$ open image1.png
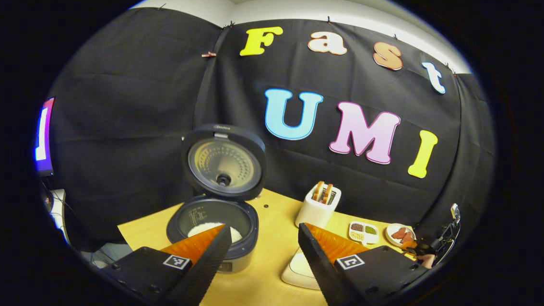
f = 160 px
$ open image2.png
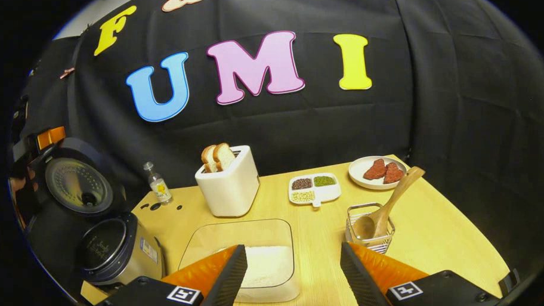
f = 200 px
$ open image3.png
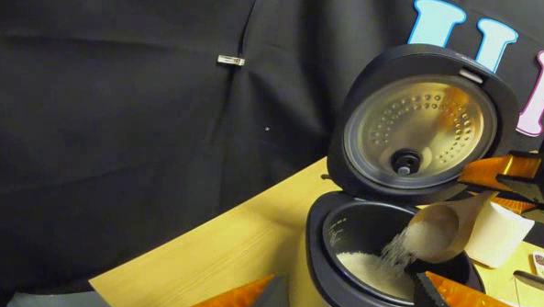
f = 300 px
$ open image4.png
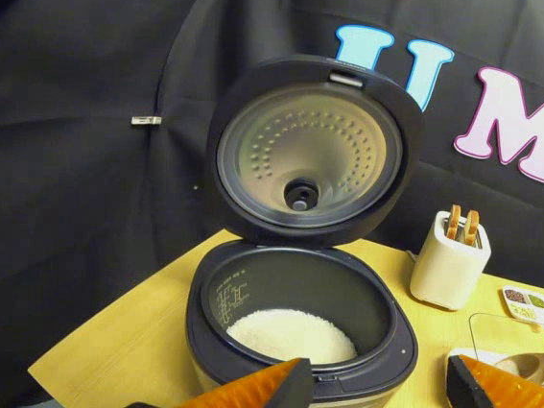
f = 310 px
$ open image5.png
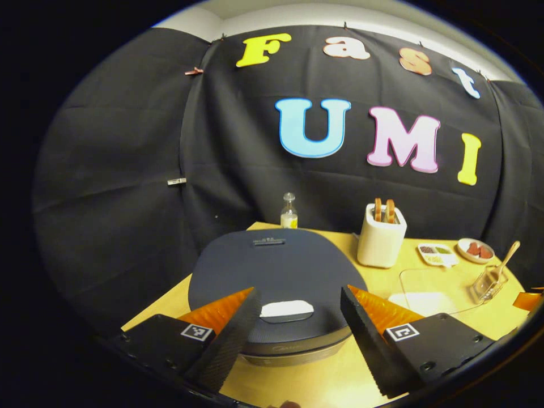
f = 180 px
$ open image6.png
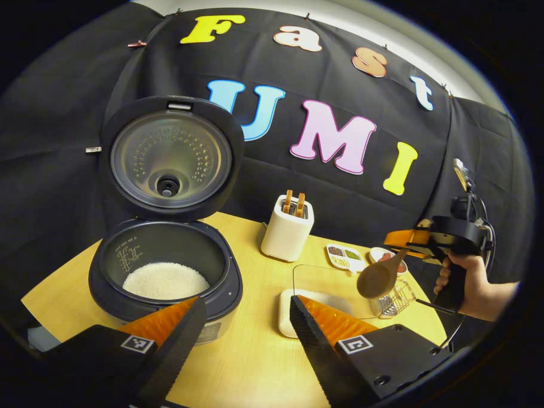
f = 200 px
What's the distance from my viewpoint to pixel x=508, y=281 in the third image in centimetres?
Pixel x=508, y=281 in the third image sits about 44.4 centimetres away.
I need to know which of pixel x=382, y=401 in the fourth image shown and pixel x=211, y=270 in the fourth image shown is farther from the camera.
Pixel x=211, y=270 in the fourth image shown is the more distant one.
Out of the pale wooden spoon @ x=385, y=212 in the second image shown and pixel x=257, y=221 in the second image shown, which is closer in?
Should be the pale wooden spoon @ x=385, y=212 in the second image shown.
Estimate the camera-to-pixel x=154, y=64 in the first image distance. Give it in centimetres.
54.9 centimetres or so.
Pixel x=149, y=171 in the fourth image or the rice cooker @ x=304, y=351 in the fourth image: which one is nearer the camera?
The rice cooker @ x=304, y=351 in the fourth image, I think.
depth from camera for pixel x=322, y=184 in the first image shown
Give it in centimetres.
59.7 centimetres from the camera.
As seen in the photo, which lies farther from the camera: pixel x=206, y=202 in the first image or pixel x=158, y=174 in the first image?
It's pixel x=158, y=174 in the first image.
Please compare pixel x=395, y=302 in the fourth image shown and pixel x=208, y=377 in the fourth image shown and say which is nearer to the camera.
Pixel x=208, y=377 in the fourth image shown is nearer the lens.
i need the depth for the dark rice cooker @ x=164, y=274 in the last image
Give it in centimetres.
It's 31.3 centimetres away.
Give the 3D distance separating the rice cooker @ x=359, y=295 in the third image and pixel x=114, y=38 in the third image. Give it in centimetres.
About 72.5 centimetres.
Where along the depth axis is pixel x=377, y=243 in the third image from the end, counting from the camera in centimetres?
It's about 83.9 centimetres away.
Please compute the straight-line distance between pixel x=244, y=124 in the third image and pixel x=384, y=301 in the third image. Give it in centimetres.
They're about 83.7 centimetres apart.
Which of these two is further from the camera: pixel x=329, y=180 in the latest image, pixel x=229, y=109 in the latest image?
Pixel x=329, y=180 in the latest image is farther.
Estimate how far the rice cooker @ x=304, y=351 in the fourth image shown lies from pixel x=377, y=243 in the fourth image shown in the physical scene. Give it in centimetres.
They're about 57.6 centimetres apart.
